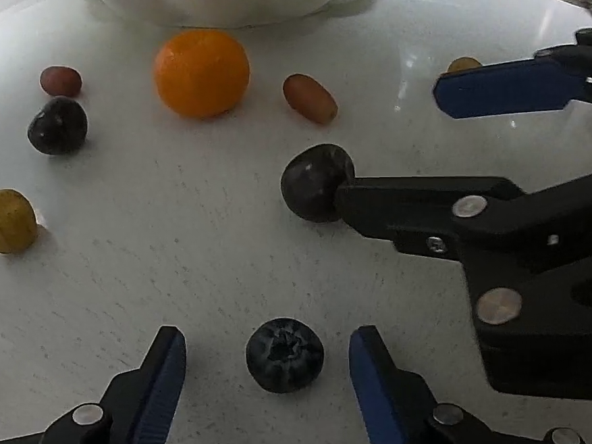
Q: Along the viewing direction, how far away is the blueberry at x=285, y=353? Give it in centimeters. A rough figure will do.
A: 11 cm
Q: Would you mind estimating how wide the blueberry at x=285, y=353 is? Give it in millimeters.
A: 22 mm
